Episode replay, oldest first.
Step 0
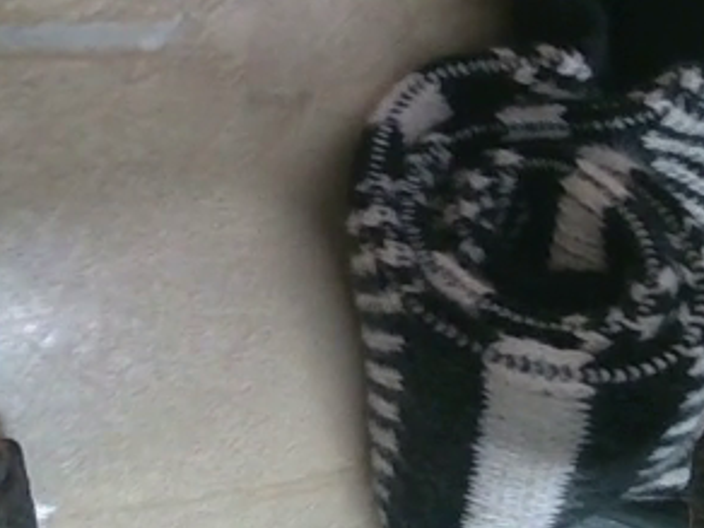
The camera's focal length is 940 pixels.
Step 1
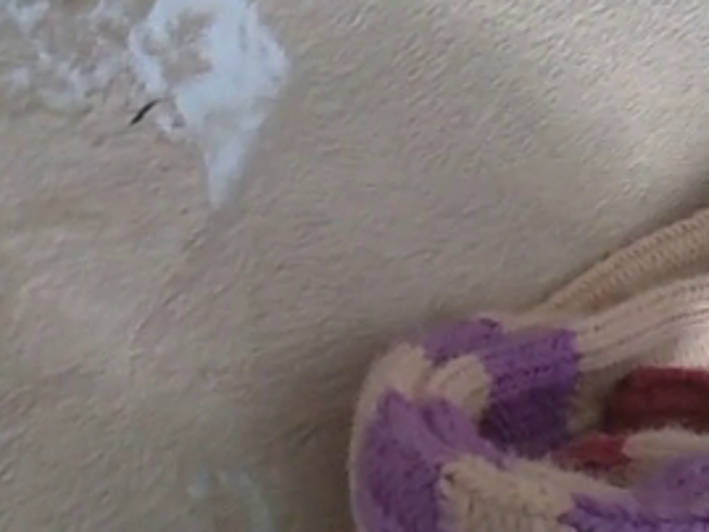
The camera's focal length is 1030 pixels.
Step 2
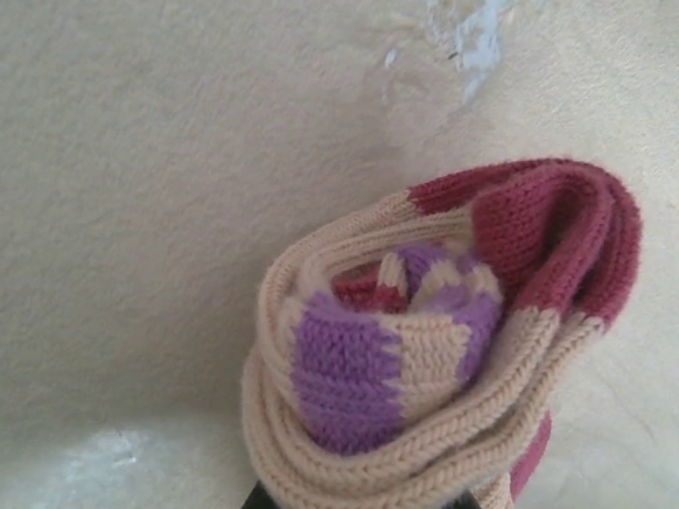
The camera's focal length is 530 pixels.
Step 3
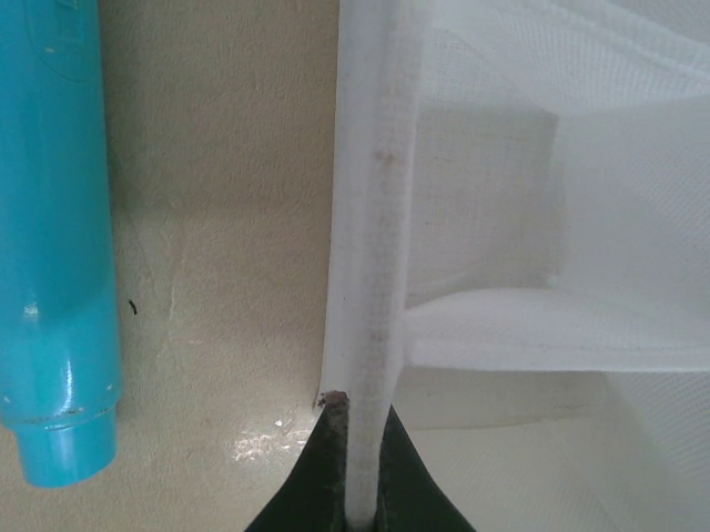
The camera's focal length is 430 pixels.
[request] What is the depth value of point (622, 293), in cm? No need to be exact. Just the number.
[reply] 17
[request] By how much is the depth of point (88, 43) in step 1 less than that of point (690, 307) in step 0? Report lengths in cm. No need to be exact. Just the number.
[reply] 2
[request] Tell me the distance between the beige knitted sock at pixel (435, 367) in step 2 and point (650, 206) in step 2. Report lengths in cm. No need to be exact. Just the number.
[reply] 13
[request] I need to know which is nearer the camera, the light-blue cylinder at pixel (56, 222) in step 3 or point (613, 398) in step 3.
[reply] light-blue cylinder at pixel (56, 222) in step 3
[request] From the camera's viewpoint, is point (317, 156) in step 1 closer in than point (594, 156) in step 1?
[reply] yes
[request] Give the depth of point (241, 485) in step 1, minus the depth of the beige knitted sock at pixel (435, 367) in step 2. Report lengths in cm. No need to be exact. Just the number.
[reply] 3
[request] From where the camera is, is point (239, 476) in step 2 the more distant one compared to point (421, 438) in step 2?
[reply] yes
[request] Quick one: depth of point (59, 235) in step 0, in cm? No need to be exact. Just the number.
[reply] 9
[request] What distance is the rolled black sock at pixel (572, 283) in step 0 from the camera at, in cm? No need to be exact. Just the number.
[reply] 10
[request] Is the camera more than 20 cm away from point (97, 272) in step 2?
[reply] no
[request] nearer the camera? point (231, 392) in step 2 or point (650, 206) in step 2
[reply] point (231, 392) in step 2
